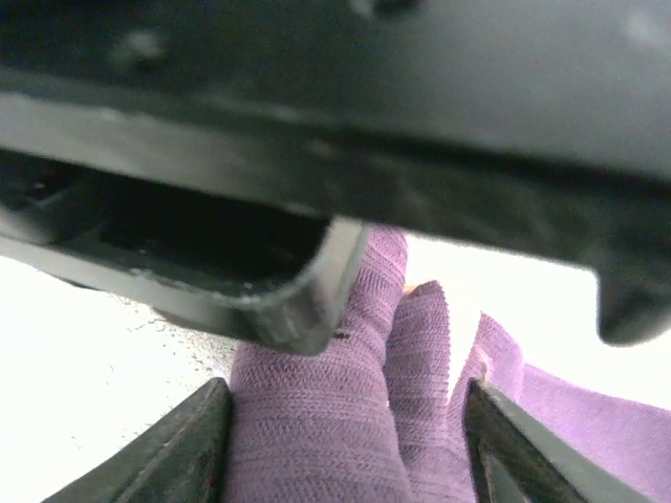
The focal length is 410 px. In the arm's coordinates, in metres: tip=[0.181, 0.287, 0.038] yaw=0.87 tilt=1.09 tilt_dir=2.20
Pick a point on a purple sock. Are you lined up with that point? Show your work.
Purple sock: pixel (312, 434)
Where the gripper would land, going straight down: (348, 401)
Error right in the image ≈ -0.012 m
Error up in the image ≈ -0.010 m
Image right, in the arm's axes = (cos(yaw), sin(yaw)) = (cos(0.87), sin(0.87)) = (0.645, 0.764)
Image up, in the arm's axes = (-sin(yaw), cos(yaw)) = (-0.764, 0.645)
Move = error right × image right + error up × image up = -0.012 × (0.645, 0.764) + (-0.010) × (-0.764, 0.645) = (0.000, -0.016) m
Target = tip + move = (0.181, 0.287) + (0.000, -0.016) = (0.181, 0.271) m
Distance to move = √(0.000² + (-0.016)²) = 0.016 m
Lined up (within 0.02 m)? 0.016 < 0.02, so yes
